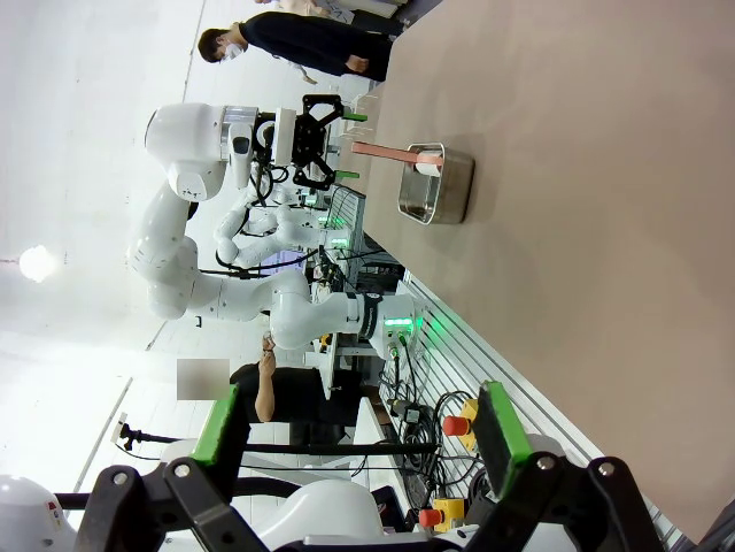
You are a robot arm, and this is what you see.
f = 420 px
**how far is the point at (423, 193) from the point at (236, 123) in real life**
Looks like 365 millimetres.

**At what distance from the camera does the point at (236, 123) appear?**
Around 552 millimetres.

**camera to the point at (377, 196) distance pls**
1132 millimetres.

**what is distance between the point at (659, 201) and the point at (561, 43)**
Approximately 247 millimetres.

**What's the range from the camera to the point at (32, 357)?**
About 3530 millimetres from the camera.

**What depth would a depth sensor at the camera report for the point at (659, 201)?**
It's roughly 279 millimetres from the lens.

